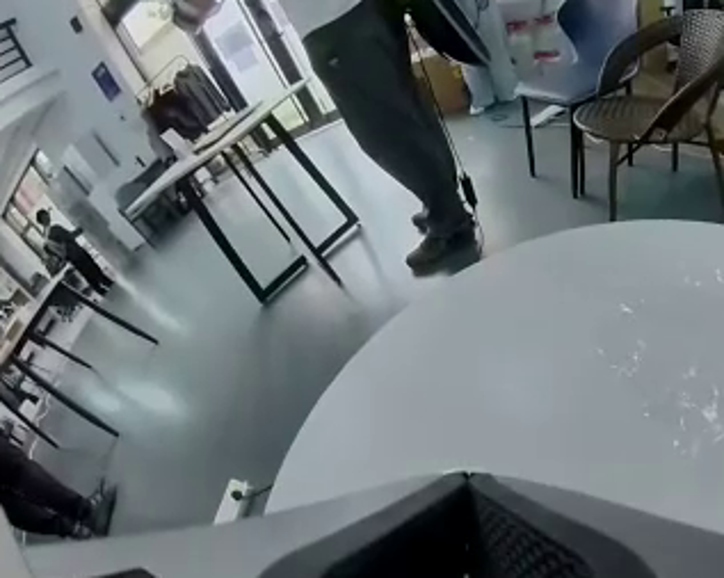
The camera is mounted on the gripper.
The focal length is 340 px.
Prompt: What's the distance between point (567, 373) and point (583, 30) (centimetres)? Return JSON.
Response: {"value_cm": 165.3}

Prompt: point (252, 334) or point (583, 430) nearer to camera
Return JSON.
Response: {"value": "point (583, 430)"}

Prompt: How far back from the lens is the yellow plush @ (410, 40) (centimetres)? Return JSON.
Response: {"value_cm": null}

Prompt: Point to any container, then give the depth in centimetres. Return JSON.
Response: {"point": [709, 362], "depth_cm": 13.2}

